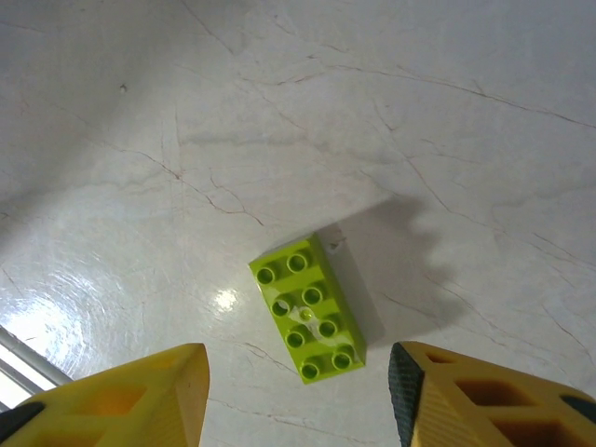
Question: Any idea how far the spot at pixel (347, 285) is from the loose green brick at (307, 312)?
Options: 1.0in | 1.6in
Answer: 1.0in

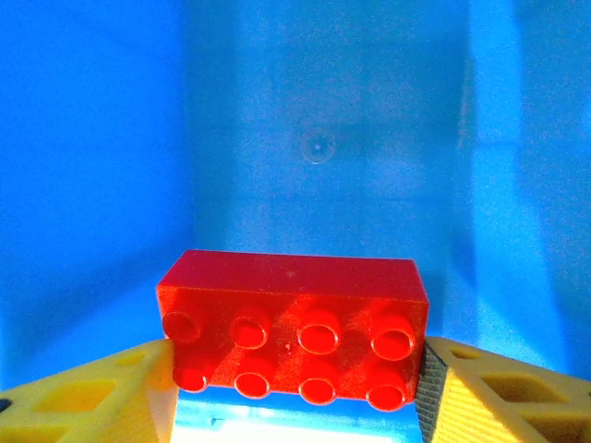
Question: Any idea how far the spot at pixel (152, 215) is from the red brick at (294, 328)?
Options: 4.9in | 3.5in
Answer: 3.5in

